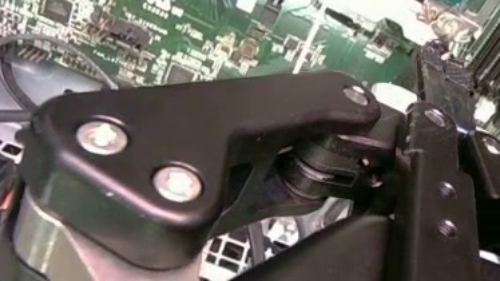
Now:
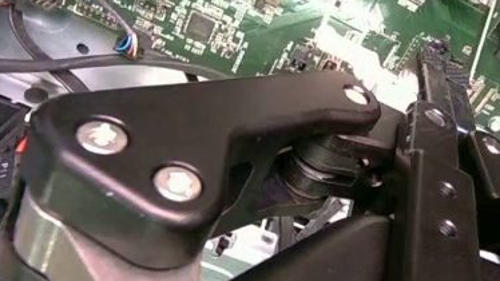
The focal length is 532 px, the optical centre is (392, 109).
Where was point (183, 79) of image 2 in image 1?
hidden
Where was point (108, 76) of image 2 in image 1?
hidden
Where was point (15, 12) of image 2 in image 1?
[4, 64]
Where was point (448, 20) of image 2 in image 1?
hidden
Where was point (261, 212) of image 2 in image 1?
on the gripper
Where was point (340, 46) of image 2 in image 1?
hidden
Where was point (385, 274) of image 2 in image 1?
on the gripper
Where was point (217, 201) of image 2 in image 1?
on the gripper
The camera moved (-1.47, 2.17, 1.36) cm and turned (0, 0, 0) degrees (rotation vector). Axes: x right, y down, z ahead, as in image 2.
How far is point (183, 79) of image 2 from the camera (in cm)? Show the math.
Match in image 1: hidden, so can't triangulate
Depth ≈ 26.6 cm
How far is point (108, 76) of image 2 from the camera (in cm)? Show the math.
Match in image 1: hidden, so can't triangulate
Depth ≈ 26.5 cm
